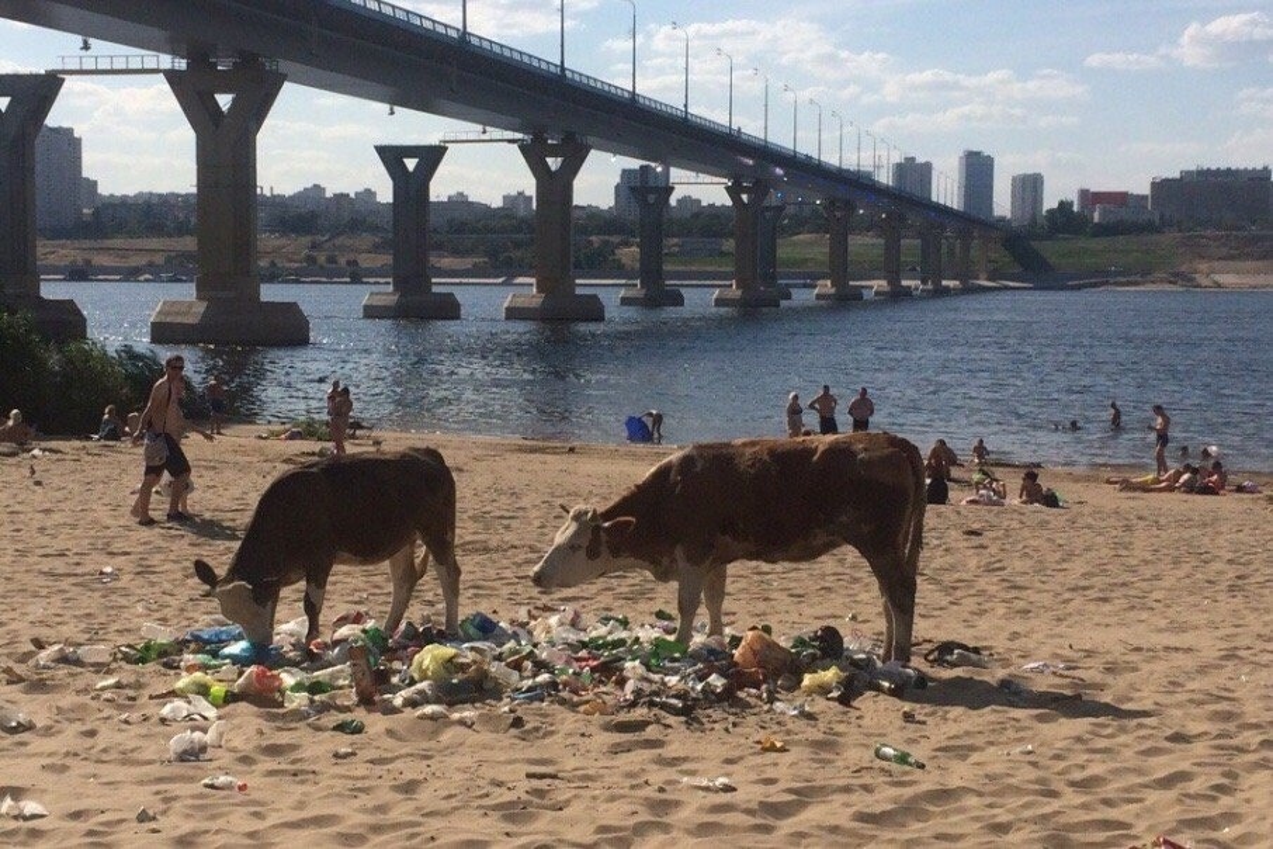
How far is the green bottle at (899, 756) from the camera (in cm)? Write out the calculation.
Opposite edges: (873, 751), (925, 764)
True size ≈ 26.7 cm
Size in the image = √((925 - 873)² + (764 - 751)²) = 54 px
Focal length ≈ 1700 px
Distance from the camera = focal length · true size / size in the image = 1700 · 26.7 / 54 = 840.6 cm
